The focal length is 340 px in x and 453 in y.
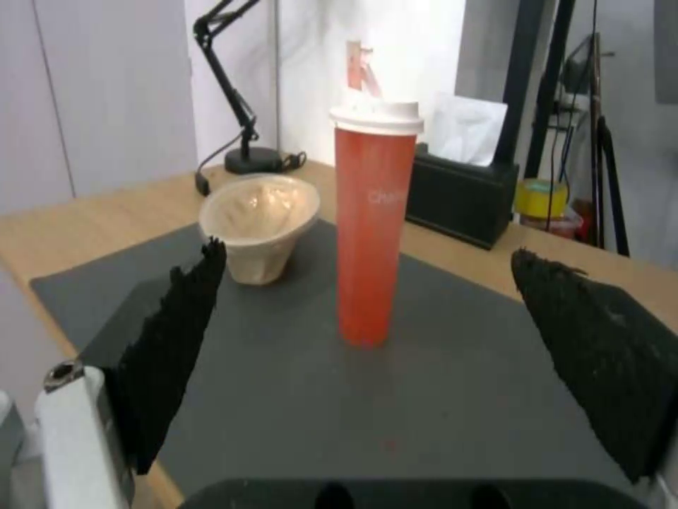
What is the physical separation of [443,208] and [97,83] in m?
0.994

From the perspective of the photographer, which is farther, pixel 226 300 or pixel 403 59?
pixel 403 59

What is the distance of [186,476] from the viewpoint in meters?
0.245

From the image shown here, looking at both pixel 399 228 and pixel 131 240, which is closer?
pixel 399 228

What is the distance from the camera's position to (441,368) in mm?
345

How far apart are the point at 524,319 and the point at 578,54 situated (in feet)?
7.748

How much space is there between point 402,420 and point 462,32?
0.625 meters

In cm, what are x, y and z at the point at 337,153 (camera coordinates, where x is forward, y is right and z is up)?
(31.7, -0.2, 6.9)

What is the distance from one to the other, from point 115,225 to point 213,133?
679 mm

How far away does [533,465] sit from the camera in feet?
0.875

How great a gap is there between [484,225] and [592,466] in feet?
1.132

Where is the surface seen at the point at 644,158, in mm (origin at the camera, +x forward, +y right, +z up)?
(2174, 1953, 461)

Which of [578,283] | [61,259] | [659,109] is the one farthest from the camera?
[659,109]

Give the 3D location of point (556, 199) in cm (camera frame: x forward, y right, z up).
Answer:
(85.2, 54.1, 10.3)

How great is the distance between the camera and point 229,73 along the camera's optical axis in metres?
1.056

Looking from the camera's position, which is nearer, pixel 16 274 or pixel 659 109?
pixel 16 274

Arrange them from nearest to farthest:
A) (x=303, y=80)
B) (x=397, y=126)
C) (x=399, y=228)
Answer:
1. (x=397, y=126)
2. (x=399, y=228)
3. (x=303, y=80)

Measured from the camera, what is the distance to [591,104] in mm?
2117

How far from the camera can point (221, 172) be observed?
0.844 meters

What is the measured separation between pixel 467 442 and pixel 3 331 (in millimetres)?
1153

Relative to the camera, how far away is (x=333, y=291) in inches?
17.51

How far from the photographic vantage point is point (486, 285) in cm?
48.2

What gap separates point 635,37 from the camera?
2066 millimetres
